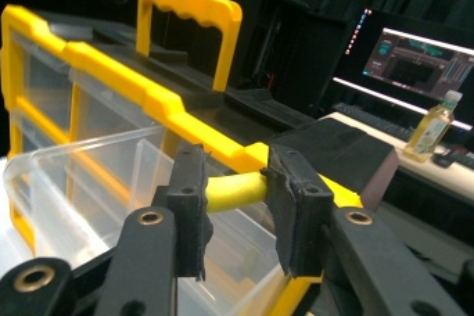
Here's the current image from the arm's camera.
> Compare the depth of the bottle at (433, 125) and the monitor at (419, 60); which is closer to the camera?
The bottle.
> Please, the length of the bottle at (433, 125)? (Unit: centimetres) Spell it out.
Twenty-five centimetres.
